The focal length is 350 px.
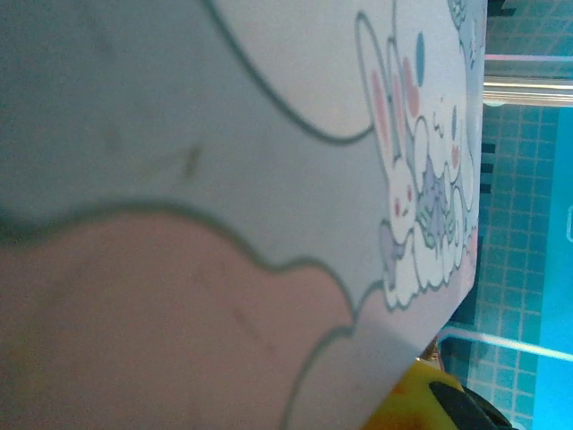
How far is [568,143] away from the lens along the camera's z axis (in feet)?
2.22

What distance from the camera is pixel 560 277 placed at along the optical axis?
2.092 feet

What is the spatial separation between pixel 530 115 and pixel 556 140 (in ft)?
0.23

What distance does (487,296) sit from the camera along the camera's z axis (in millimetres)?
662

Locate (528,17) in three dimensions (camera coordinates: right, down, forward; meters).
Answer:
(0.385, -0.313, 0.549)

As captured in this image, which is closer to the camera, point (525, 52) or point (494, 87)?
point (525, 52)

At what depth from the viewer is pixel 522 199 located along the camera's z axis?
2.227 feet

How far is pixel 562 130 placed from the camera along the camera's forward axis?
2.238 ft

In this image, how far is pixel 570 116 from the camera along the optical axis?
2.239ft

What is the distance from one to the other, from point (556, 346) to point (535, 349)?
34 millimetres

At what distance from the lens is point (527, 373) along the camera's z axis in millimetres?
622

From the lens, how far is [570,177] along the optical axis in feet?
2.18

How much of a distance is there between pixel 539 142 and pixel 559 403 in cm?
48.1

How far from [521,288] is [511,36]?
1.486 ft

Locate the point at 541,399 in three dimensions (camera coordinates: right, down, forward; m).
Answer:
(0.450, 0.326, 0.610)

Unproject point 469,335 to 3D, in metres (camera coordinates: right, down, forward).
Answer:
(0.348, 0.230, 0.656)

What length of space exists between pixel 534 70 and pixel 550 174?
201mm

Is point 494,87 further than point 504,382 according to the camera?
Yes

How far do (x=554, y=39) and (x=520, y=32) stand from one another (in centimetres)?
5.8

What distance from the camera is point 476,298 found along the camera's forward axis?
66.5 cm
